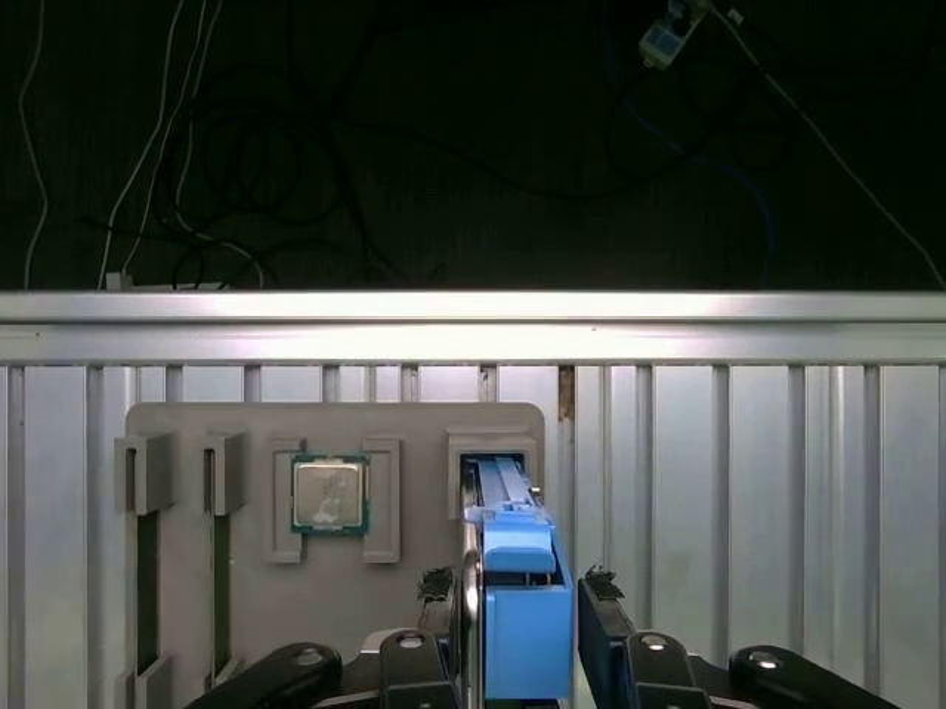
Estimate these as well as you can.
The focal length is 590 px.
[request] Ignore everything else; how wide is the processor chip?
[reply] about 1.4 inches
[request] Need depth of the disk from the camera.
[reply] about 5.4 inches
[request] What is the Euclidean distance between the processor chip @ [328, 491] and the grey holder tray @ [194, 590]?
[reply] about 3.4 inches
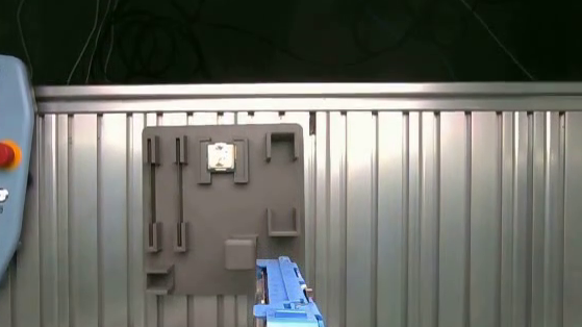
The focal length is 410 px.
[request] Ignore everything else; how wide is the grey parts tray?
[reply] about 8.1 inches
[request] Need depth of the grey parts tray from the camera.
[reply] about 20.8 inches
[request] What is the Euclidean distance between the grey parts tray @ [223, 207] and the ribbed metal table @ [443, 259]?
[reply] about 11.5 inches
